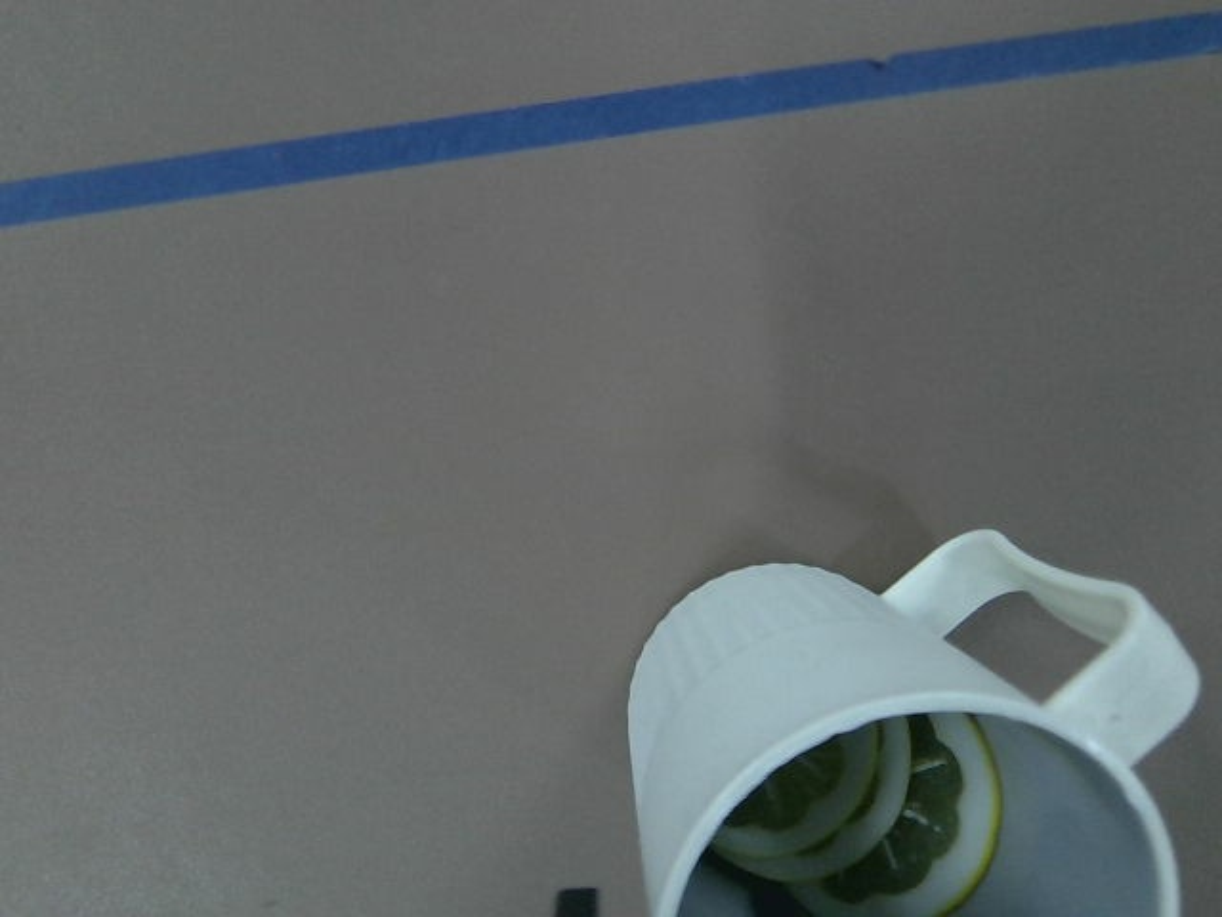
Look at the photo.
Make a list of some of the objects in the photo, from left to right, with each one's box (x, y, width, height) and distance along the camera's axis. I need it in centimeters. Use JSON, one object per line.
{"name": "blue tape strip", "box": [0, 13, 1222, 212], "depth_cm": 21.3}
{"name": "white mug", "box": [628, 531, 571, 386], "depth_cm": 16.7}
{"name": "lemon slice", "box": [712, 724, 168, 134], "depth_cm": 19.5}
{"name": "lemon slice", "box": [722, 718, 189, 165], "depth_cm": 19.3}
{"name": "lemon slice", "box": [789, 713, 213, 204], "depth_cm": 19.0}

